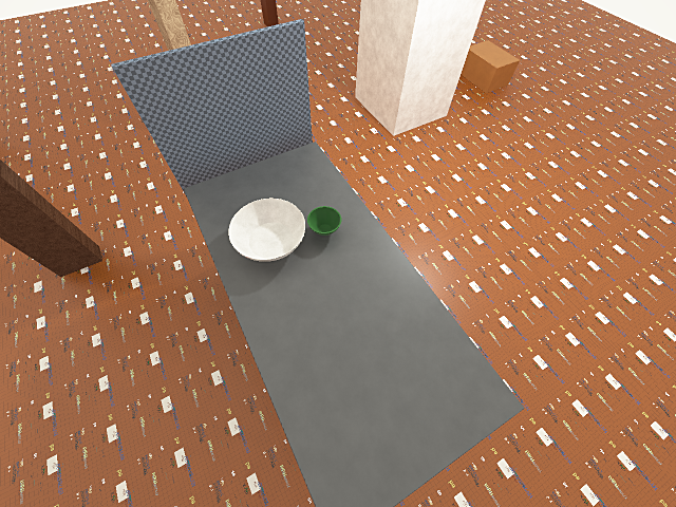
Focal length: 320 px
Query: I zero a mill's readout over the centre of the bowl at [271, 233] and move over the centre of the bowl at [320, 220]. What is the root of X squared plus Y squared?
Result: 8 inches
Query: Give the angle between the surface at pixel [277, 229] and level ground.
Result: 0°
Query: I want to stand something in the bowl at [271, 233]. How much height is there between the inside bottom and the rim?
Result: 3 inches
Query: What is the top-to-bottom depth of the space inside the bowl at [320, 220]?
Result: 2 inches
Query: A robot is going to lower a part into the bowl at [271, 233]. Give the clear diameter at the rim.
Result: 10 inches
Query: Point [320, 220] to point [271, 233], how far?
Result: 7 inches
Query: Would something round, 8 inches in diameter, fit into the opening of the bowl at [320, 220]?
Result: no
